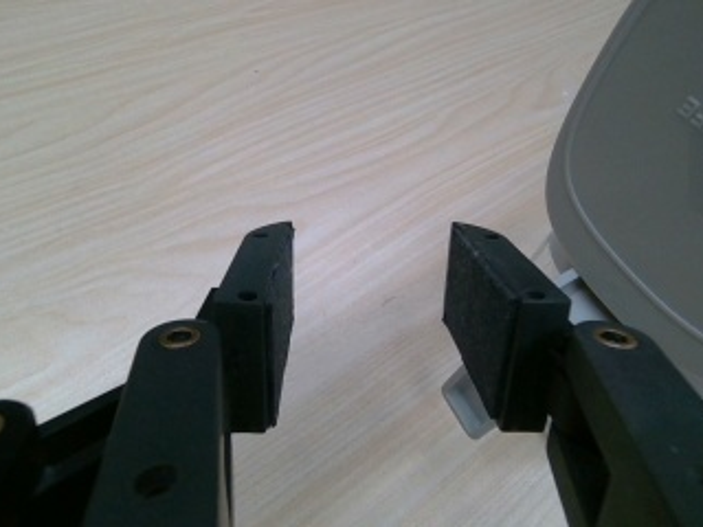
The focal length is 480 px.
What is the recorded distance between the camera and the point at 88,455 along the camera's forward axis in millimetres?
66

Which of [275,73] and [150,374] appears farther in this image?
[275,73]

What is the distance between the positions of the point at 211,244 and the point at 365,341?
8.7 centimetres

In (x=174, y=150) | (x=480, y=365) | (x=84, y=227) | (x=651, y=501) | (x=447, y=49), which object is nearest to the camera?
(x=651, y=501)

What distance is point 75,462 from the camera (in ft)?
0.212

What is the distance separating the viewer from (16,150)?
0.244m

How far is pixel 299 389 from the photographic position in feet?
0.639

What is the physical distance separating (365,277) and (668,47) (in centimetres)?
15.7

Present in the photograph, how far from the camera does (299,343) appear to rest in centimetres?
20.6

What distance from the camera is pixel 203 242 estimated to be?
229mm

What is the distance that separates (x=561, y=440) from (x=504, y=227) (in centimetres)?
20.0

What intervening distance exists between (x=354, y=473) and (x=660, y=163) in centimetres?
14.3

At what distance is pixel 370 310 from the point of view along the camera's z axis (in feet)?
0.727

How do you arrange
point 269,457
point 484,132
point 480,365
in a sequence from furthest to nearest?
point 484,132 > point 269,457 > point 480,365

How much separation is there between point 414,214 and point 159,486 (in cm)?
22.1

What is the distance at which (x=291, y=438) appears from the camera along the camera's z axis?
0.601 feet

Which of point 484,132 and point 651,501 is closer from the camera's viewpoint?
point 651,501

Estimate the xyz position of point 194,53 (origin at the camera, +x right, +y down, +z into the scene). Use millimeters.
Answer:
(-105, -140, 314)

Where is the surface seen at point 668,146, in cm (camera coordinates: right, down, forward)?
(6.4, -2.4, 9.8)

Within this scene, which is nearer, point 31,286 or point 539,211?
point 31,286

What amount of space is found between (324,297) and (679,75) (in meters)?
0.159

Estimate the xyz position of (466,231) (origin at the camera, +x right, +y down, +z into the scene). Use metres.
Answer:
(0.027, -0.008, 0.113)

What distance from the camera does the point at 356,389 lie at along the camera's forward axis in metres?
0.198
